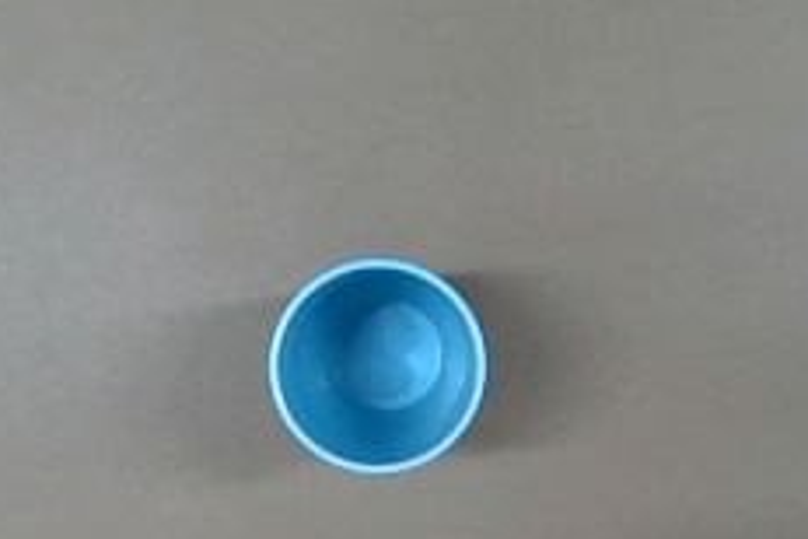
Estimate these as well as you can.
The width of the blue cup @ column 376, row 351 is 8.7 cm.
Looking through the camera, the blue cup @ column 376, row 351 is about 57.9 cm away.
